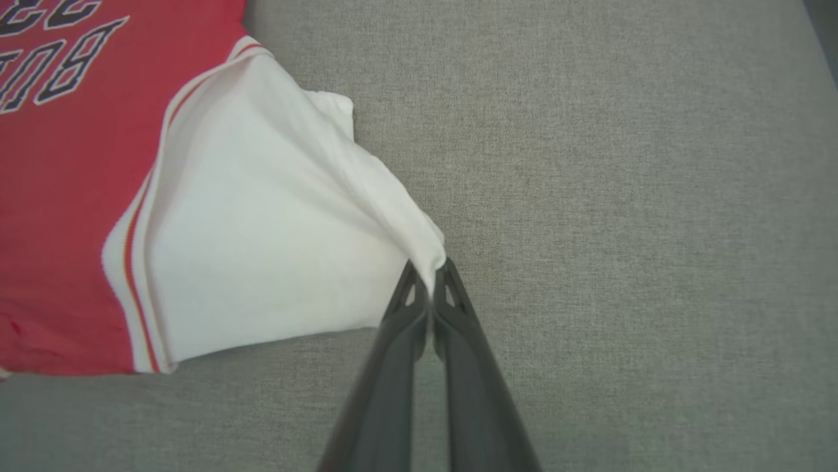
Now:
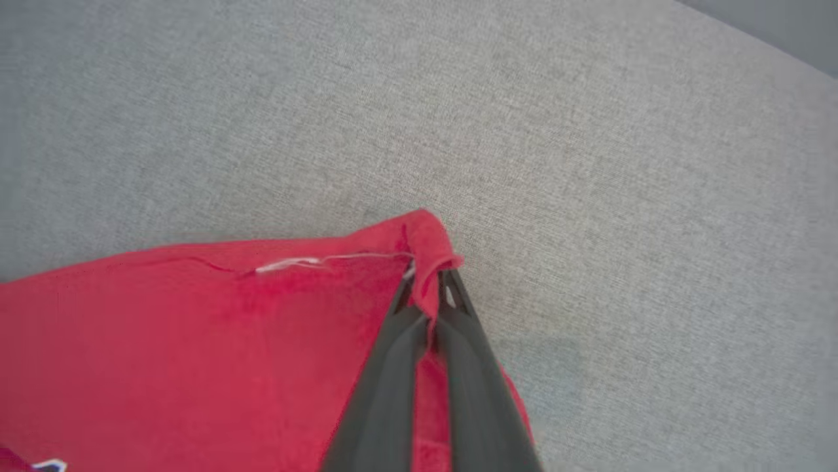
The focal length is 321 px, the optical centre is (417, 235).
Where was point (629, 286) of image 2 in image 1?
[352, 51]
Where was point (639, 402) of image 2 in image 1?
[400, 137]
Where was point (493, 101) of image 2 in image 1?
out of view
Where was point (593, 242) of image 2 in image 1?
[310, 34]
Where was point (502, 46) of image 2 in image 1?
out of view
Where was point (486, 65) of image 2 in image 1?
out of view
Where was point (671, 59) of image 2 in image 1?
out of view
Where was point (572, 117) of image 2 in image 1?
out of view
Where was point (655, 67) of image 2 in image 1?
out of view
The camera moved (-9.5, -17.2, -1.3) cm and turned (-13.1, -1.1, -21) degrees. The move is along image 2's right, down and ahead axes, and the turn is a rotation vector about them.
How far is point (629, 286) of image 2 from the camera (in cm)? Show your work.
Match in image 1: (352, 51)
Lens distortion: small
Corrected for the turn = (352, 51) rotated by (13.1, 1.1, 21) degrees = (445, -75)
Parallax in y = -75 - 286 = -361 px
Pixels from centre = -75 - 235 = -310 px
Depth = (focal length * move down - pixels from centre * move ahead) / parallax = (321 * (-17.2) - (-310) * (-1.3)) / (-361) = (-5521.2 - 403) / (-361) = -5924.2 / (-361) = 16.4 cm
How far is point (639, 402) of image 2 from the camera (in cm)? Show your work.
Match in image 1: (400, 137)
Lens distortion: small
Corrected for the turn = (400, 137) rotated by (13.1, 1.1, 21) degrees = (459, 52)
Parallax in y = 52 - 402 = -350 px
Pixels from centre = 52 - 235 = -183 px
Depth = (focal length * move down - pixels from centre * move ahead) / parallax = (321 * (-17.2) - (-183) * (-1.3)) / (-350) = (-5521.2 - 237.9) / (-350) = -5759.1 / (-350) = 16.5 cm
